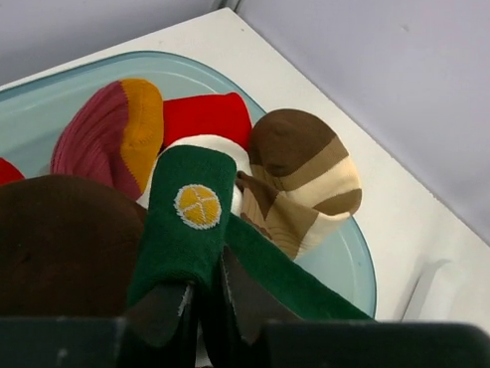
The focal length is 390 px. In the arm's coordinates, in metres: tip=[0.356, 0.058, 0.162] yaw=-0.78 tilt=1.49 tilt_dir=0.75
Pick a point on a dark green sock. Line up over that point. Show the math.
Dark green sock: at (194, 177)
Where the gripper would land: (207, 257)
Offset right in the image ≈ -0.017 m
Offset up in the image ≈ 0.013 m
Image right, in the arm's axes = (cos(yaw), sin(yaw)) = (cos(-0.78), sin(-0.78)) = (0.711, -0.703)
Image up, in the arm's axes = (-sin(yaw), cos(yaw)) = (0.703, 0.711)
Move = offset right × image right + offset up × image up = -0.017 × (0.711, -0.703) + 0.013 × (0.703, 0.711) = (-0.003, 0.021) m
Target = tip + move = (0.356, 0.058) + (-0.003, 0.021) = (0.353, 0.079) m
Distance to move = √((-0.003)² + 0.021²) = 0.021 m
Already lined up (within 0.02 m)? 0.021 ≥ 0.02, so no
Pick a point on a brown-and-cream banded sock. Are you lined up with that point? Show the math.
Brown-and-cream banded sock: at (302, 190)
Where the gripper would land: (207, 257)
Offset right in the image ≈ 0.088 m
Offset up in the image ≈ 0.091 m
Image right, in the arm's axes = (cos(yaw), sin(yaw)) = (cos(-0.78), sin(-0.78)) = (0.711, -0.703)
Image up, in the arm's axes = (-sin(yaw), cos(yaw)) = (0.703, 0.711)
Move = offset right × image right + offset up × image up = 0.088 × (0.711, -0.703) + 0.091 × (0.703, 0.711) = (0.127, 0.003) m
Target = tip + move = (0.356, 0.058) + (0.127, 0.003) = (0.483, 0.061) m
Distance to move = √(0.127² + 0.003²) = 0.127 m
Lined up (within 0.02 m)? 0.127 ≥ 0.02, so no
